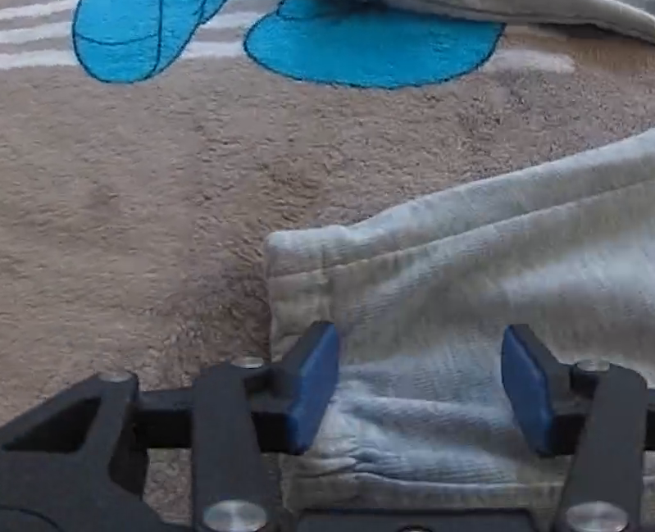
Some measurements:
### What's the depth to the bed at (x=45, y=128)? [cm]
Roughly 23.1 centimetres from the viewpoint.

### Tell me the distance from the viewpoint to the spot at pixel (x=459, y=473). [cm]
The camera is 14.3 centimetres from the spot at pixel (x=459, y=473).

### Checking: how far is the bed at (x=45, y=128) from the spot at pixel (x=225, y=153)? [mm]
That's roughly 85 millimetres.

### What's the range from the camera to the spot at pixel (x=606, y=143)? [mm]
It's 211 millimetres away.

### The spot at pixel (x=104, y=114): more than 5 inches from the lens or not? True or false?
true

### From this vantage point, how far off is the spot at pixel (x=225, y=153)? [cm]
Maybe 21.7 centimetres.

